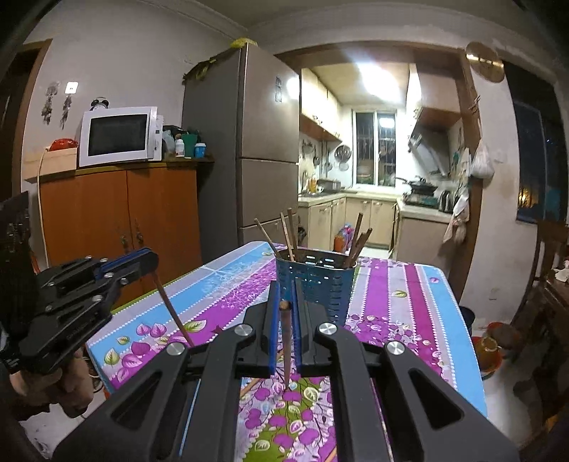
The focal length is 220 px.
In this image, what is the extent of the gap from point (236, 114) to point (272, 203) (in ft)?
1.808

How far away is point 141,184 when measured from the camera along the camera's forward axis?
803 millimetres

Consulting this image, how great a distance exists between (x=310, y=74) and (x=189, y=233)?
7.287 feet

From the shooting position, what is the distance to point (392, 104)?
9.179 ft

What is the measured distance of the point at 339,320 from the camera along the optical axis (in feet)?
1.273

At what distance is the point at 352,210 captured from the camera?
10.433 feet

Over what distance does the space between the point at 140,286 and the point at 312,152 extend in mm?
3022

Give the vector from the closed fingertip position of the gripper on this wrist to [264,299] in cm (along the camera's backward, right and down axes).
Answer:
(-38.3, -5.3, 11.9)

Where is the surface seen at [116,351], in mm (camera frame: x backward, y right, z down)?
(-279, -324, 223)

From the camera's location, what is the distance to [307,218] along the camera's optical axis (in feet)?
6.517

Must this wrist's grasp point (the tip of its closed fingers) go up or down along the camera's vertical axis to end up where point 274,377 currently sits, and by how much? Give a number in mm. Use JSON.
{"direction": "down", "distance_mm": 184}

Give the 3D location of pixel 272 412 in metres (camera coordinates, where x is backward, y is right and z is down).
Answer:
(-0.223, -0.017, 0.239)

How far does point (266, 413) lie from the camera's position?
221 millimetres

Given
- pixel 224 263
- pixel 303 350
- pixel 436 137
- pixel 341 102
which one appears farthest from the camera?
pixel 341 102

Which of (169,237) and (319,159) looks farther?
(319,159)

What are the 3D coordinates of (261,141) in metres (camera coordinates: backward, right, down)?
(-1.100, -0.131, -0.502)

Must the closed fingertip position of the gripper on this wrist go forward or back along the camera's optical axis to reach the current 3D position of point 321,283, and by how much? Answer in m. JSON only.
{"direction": "forward", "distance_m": 0.240}

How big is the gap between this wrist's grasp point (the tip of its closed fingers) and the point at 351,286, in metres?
0.280

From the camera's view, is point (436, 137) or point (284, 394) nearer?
point (284, 394)

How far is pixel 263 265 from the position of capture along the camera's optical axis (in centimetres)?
70.7

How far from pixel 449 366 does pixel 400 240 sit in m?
1.514

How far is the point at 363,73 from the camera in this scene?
1943 millimetres

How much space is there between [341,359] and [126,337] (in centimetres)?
46.6

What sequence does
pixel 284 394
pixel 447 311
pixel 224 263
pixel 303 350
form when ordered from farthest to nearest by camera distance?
1. pixel 224 263
2. pixel 447 311
3. pixel 284 394
4. pixel 303 350

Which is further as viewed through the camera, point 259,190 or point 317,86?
point 317,86

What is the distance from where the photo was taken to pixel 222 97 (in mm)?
1011

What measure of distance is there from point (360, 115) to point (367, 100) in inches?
15.89
